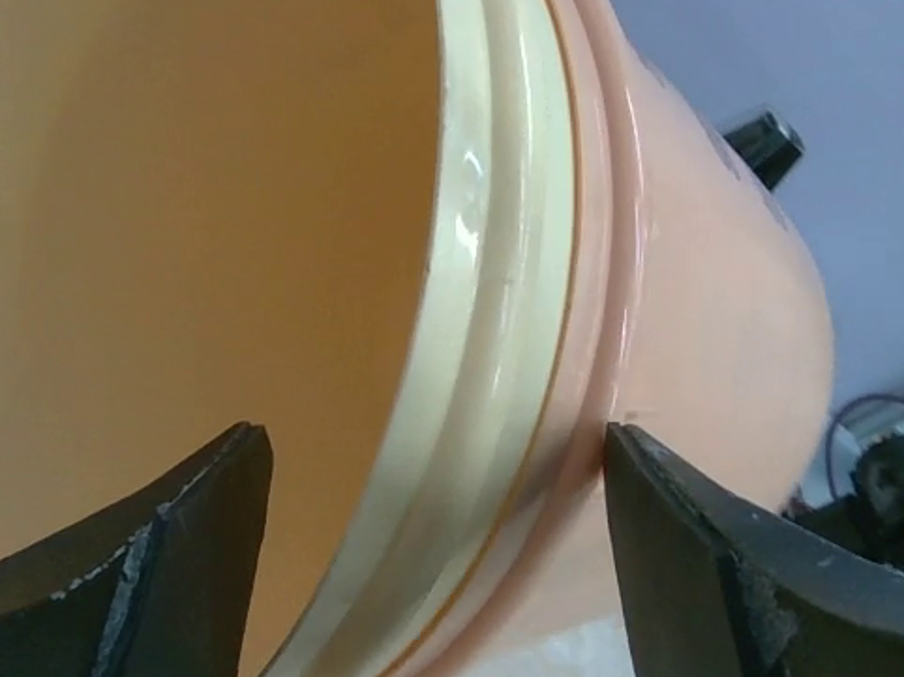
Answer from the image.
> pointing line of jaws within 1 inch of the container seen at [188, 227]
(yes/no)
no
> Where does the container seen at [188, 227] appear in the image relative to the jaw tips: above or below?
above
